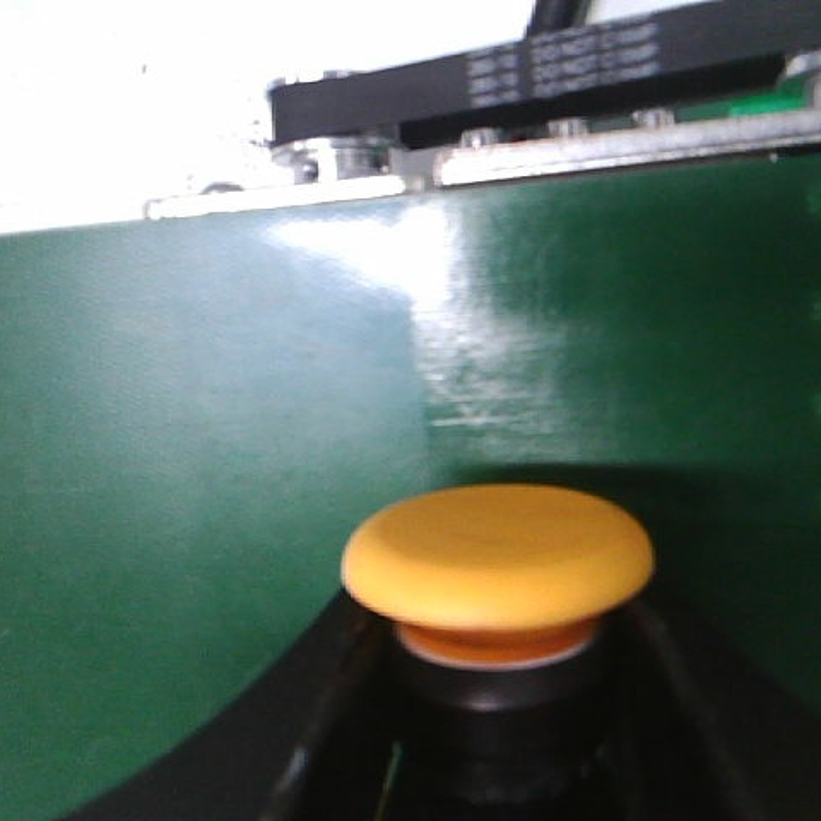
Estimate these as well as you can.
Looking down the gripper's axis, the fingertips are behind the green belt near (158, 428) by 3.2cm.
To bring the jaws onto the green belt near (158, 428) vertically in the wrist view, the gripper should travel 1.5cm up.
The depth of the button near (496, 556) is 9.1cm.
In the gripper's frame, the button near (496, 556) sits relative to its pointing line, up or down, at 2.2cm up.
